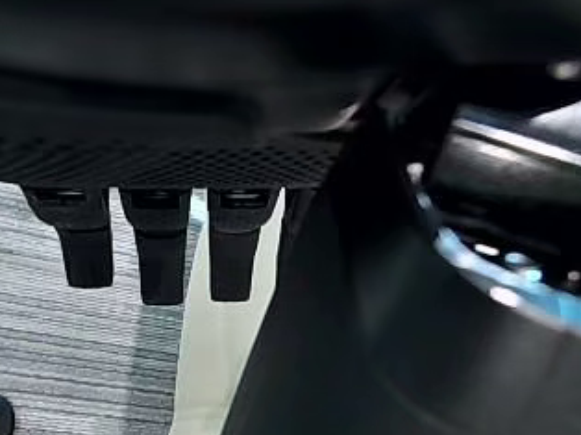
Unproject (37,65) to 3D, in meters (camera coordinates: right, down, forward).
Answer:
(-0.027, -0.016, 0.059)

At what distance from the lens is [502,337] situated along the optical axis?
0.067 metres

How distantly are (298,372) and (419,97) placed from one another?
4.1 cm

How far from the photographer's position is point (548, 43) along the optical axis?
6.6 centimetres

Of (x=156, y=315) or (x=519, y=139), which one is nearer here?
(x=519, y=139)

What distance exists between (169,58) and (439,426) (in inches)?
2.18

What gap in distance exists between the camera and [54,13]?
0.179ft

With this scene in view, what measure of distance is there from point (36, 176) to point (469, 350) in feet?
0.229

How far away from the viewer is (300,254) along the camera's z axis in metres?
0.086

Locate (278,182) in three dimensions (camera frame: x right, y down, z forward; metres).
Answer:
(-0.002, -0.006, 0.094)

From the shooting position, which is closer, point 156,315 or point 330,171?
point 330,171

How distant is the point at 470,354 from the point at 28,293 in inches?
23.31

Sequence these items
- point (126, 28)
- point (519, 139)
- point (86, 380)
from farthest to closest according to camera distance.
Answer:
point (86, 380) → point (519, 139) → point (126, 28)

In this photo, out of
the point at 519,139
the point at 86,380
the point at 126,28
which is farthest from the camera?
the point at 86,380

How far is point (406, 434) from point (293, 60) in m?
0.049

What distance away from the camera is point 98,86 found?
62 millimetres

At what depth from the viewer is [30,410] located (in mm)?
545

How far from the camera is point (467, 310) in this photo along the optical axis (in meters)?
0.068

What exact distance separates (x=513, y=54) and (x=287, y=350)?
1.86 inches

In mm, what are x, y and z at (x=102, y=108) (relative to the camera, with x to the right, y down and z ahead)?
(-22, -13, 65)

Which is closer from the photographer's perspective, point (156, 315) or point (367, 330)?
point (367, 330)

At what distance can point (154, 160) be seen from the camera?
3.23 inches

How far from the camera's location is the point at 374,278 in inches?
2.91
